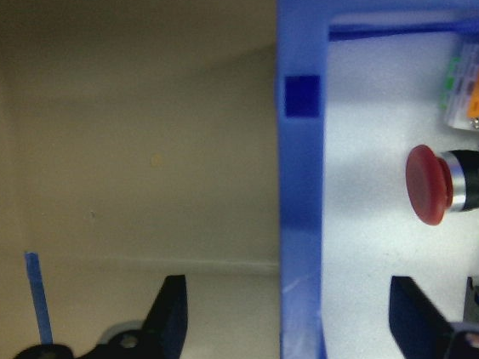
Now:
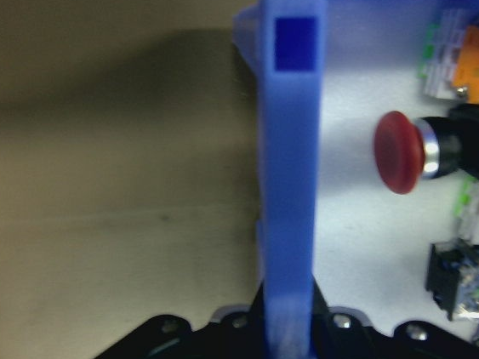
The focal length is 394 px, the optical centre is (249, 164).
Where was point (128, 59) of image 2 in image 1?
out of view
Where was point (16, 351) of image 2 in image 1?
out of view
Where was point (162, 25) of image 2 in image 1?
out of view
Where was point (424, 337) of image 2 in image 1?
on the gripper
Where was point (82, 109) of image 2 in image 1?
out of view
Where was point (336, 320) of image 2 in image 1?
on the gripper
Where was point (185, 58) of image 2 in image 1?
out of view
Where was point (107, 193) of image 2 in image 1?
out of view
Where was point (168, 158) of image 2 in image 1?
out of view
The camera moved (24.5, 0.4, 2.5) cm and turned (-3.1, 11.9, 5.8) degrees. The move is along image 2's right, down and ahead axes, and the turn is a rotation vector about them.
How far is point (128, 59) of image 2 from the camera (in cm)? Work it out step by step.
Match in image 1: out of view, so can't triangulate
Depth ≈ 23.7 cm
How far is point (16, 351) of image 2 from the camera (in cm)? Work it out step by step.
Match in image 1: out of view, so can't triangulate
Depth ≈ 28.7 cm
